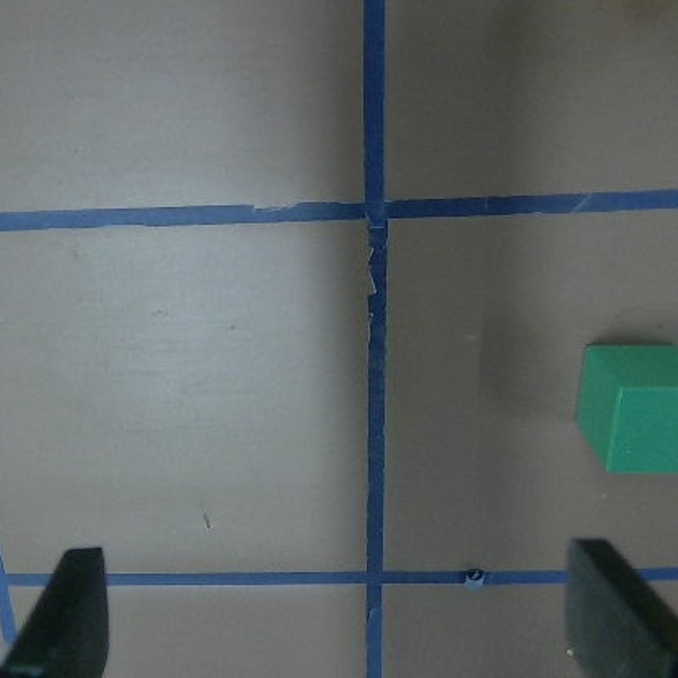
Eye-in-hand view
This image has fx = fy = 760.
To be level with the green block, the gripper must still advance 20.7cm.
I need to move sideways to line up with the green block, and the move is 16.9cm to the right.
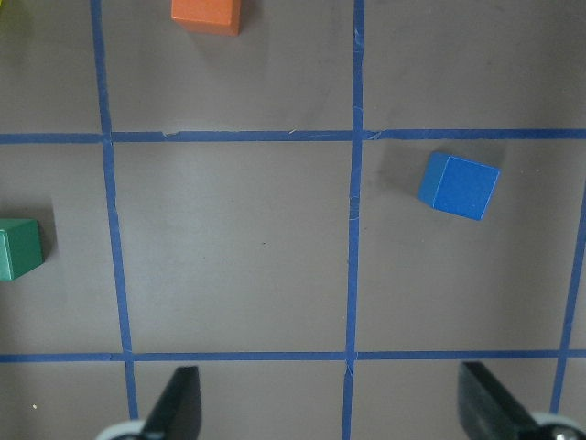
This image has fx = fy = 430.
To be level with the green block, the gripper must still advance 24.9cm.
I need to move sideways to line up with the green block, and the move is 27.6cm to the left.
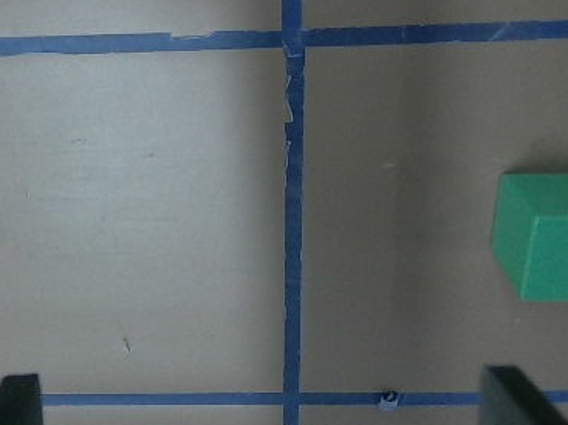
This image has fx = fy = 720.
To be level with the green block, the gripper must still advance 19.2cm.
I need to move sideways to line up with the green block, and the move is 16.3cm to the right.
